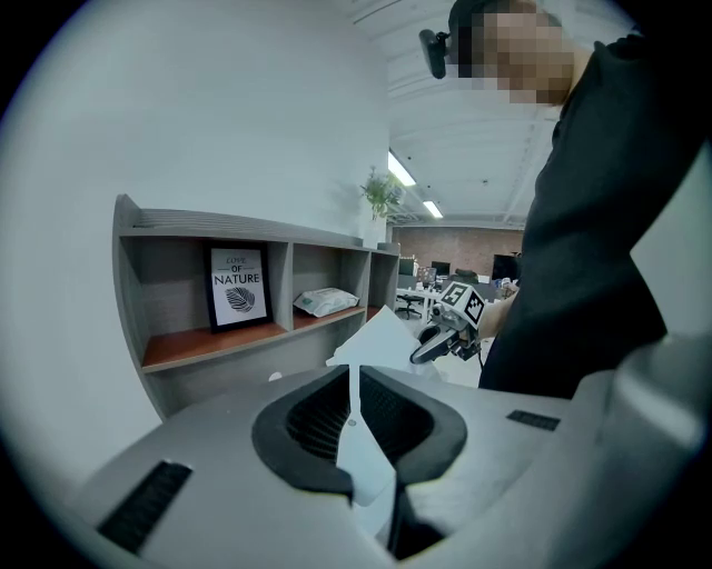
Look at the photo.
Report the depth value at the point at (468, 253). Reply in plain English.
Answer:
The point at (468, 253) sits about 4.201 meters away.
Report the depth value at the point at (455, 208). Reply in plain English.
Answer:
Maybe 3.917 meters.
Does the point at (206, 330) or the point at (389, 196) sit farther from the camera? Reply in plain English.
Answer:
The point at (389, 196).
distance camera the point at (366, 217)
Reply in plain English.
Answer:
Its depth is about 0.757 meters.
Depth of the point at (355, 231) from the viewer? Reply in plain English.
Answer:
Close to 0.709 meters.
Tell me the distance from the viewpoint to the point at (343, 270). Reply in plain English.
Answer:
0.665 meters from the camera.
